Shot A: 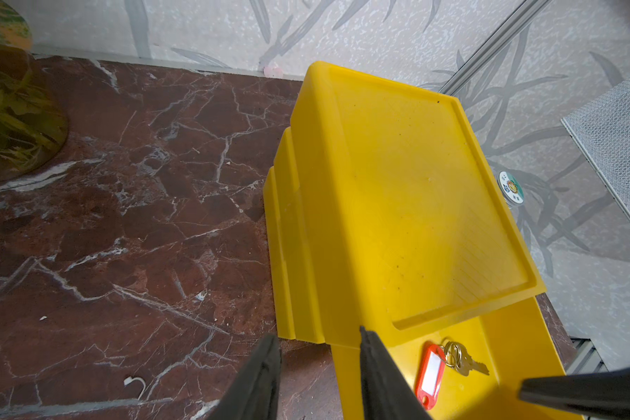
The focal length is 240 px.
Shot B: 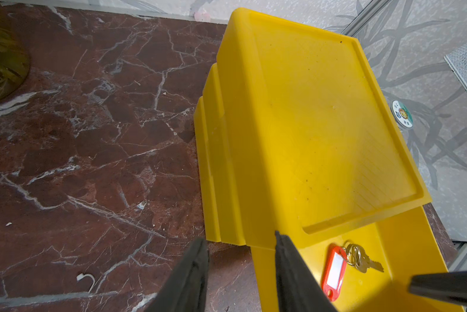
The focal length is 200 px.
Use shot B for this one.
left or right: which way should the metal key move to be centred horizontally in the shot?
left
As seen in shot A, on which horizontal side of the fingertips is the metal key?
right
